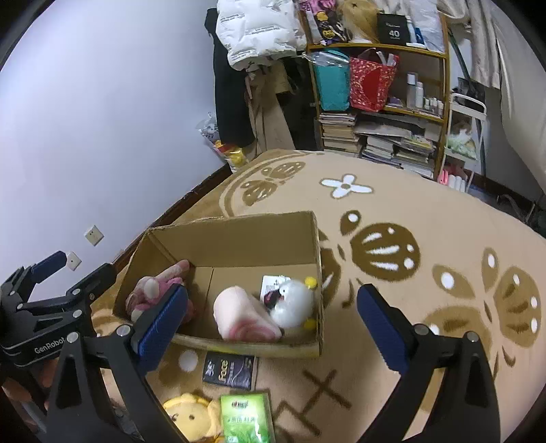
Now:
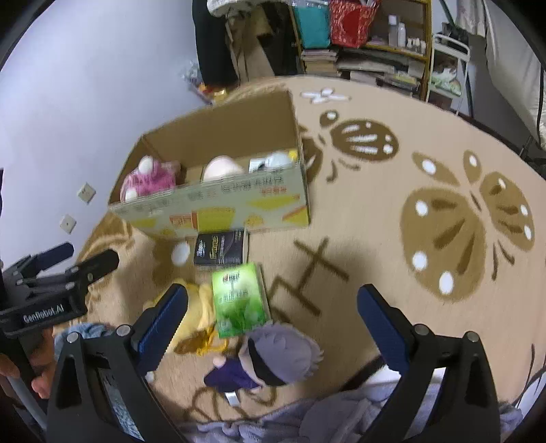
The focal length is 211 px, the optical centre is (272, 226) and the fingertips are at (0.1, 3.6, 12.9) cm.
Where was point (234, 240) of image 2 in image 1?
[244, 367]
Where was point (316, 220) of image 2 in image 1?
[326, 351]
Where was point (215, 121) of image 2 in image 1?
[230, 232]
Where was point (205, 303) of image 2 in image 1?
[214, 418]
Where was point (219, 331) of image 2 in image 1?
[226, 441]
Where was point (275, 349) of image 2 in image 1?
out of view
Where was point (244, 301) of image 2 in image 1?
[251, 426]
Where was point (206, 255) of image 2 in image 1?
[215, 376]
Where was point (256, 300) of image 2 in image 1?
[263, 426]
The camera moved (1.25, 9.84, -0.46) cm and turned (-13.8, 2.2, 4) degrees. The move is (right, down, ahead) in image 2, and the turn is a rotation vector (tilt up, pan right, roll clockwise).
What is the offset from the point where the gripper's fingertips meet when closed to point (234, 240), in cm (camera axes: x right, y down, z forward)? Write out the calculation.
Match in image 1: (244, 367)
Lens distortion: too large to triangulate
Estimated depth ≈ 24.3 cm
Right of the camera = (x - centre x) * depth / focal length = (234 - 272) * 24.3 / 211 = -4.4 cm
Down from the camera = (y - centre y) * depth / focal length = (240 - 226) * 24.3 / 211 = 1.6 cm
From the fingertips = (right, down, depth) - fingertips = (-4.4, 1.6, 24.3) - (0.1, 3.6, 12.9) = (-4.5, -2.0, 11.4) cm
Would the fingertips close on that exact spot? no
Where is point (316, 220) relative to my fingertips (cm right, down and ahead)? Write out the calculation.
Match in image 1: (326, 351)
Lens distortion: too large to triangulate
Estimated depth ≈ 25.5 cm
Right of the camera = (x - centre x) * depth / focal length = (316 - 272) * 25.5 / 211 = 5.3 cm
Down from the camera = (y - centre y) * depth / focal length = (220 - 226) * 25.5 / 211 = -0.7 cm
From the fingertips = (right, down, depth) - fingertips = (5.3, -0.7, 25.5) - (0.1, 3.6, 12.9) = (5.2, -4.3, 12.6) cm
Would the fingertips close on that exact spot? no
